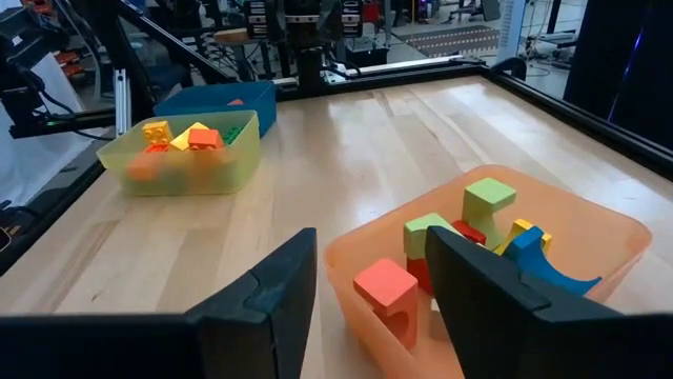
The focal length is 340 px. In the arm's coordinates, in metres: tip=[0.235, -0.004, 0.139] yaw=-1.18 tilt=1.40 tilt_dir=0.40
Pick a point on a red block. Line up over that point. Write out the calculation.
Red block: pixel (416, 264)
Going straight down, the gripper lands: below the image
Offset right in the image ≈ 0.039 m
Offset up in the image ≈ 0.111 m
Image right, in the arm's axes = (cos(yaw), sin(yaw)) = (cos(-1.18), sin(-1.18)) = (0.381, -0.925)
Image up, in the arm's axes = (-sin(yaw), cos(yaw)) = (0.925, 0.381)
Move = offset right × image right + offset up × image up = 0.039 × (0.381, -0.925) + 0.111 × (0.925, 0.381) = (0.118, 0.006) m
New position = tip + move = (0.235, -0.004) + (0.118, 0.006) = (0.353, 0.002) m
Length of the move = √(0.118² + 0.006²) = 0.118 m
Lined up already (within 0.02 m)? 0.118 ≥ 0.02, so no
